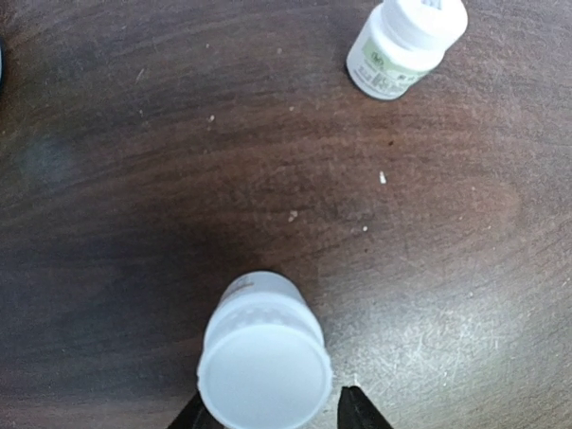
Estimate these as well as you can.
Input: From the camera's view, would pushing the round white cap near (265,376) on its right side make it slide toward the white bottle near (404,38)?
Output: No.
Input: Which of the white bottle near (404,38) or the round white cap near (265,376) does not have the other one to its left, from the camera's view?
Output: The round white cap.
